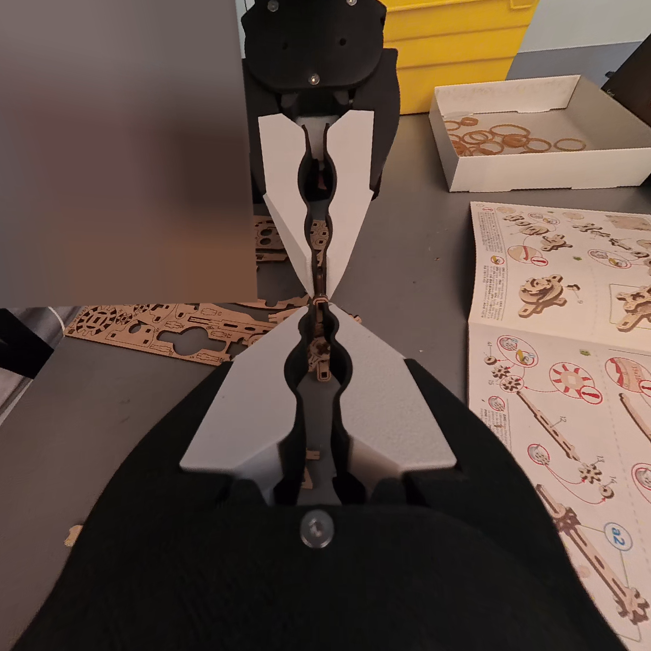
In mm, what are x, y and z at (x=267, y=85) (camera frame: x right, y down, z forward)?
(-31, -126, 153)

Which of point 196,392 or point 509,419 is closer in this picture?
point 196,392

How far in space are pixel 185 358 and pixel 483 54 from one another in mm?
470

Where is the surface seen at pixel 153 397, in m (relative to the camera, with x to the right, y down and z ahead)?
(-0.111, 0.047, 0.182)

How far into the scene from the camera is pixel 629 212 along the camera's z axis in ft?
0.817

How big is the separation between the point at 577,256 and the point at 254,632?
0.264 metres

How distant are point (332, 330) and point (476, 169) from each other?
247 mm

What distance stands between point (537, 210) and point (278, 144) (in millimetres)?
236

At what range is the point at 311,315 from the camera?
12.3 centimetres

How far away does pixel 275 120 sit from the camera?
156 mm

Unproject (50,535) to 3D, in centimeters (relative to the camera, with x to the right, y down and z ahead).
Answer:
(-13.9, 10.7, 14.0)

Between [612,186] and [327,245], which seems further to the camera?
[612,186]

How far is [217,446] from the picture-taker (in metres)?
0.068

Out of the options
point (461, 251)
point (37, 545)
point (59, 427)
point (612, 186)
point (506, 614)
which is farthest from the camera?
point (612, 186)

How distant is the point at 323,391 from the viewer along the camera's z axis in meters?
0.176

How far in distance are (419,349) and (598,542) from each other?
0.116m

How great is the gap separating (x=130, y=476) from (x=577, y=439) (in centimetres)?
19.5

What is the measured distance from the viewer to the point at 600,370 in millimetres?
168

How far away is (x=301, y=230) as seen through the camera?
158mm

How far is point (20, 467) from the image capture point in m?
0.161

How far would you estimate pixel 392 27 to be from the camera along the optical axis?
328mm

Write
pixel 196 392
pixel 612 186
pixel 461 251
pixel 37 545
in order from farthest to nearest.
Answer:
pixel 612 186 > pixel 461 251 > pixel 37 545 > pixel 196 392
